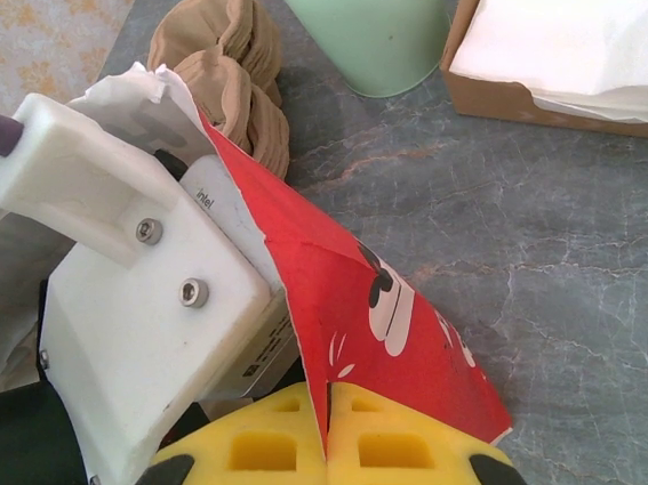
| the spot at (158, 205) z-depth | 9.3 cm |
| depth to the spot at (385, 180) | 36.6 cm |
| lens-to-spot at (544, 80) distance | 27.8 cm |
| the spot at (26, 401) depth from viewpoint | 11.1 cm |
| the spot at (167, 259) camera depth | 9.0 cm |
